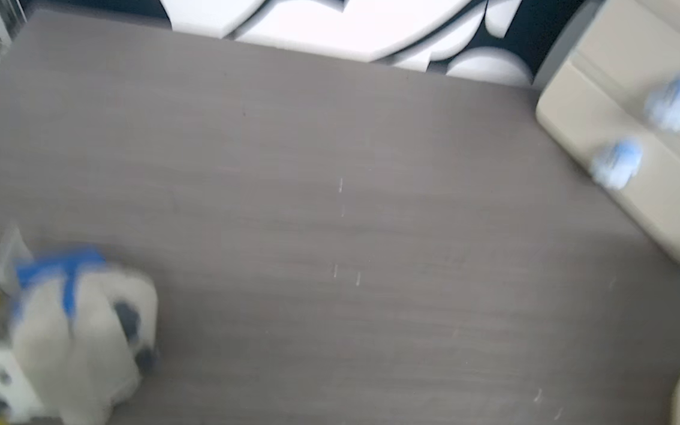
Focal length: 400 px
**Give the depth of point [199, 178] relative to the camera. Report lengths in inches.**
~11.2 in

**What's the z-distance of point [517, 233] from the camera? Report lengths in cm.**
~31.0 cm

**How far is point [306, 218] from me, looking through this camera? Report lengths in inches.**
~11.1 in

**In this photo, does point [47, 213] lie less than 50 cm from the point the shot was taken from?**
yes

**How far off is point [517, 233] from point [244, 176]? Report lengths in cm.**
~20.5 cm

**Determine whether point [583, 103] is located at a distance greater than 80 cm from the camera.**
no

